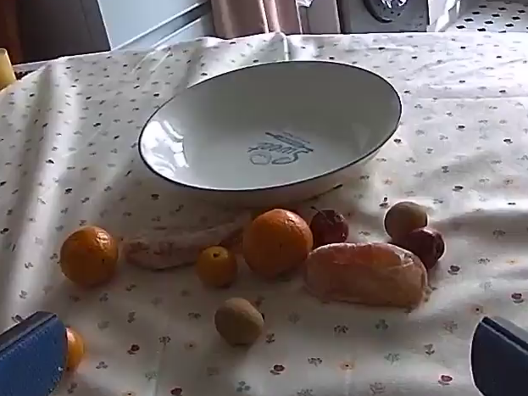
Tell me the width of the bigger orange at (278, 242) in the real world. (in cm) Approx. 4.4 centimeters.
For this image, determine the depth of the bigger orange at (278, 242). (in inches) Approx. 14.5 inches.
